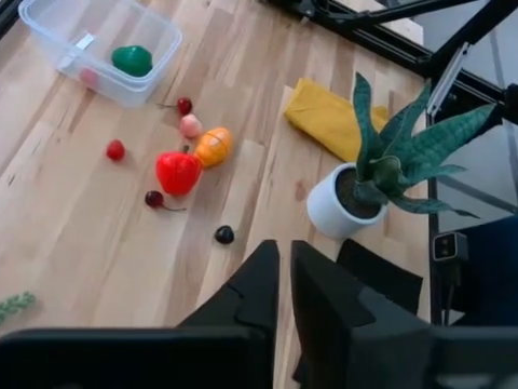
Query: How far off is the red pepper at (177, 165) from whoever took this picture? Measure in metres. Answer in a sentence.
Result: In camera coordinates, the red pepper at (177, 165) has a depth of 0.44 metres.
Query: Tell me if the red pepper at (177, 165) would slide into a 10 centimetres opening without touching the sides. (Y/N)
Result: Y.
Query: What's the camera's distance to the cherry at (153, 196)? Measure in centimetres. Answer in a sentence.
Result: The cherry at (153, 196) sits 45 centimetres from the camera.
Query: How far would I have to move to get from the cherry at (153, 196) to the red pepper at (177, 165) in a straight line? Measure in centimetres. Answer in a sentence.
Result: The red pepper at (177, 165) lies at a distance from the cherry at (153, 196) of about 5 centimetres.
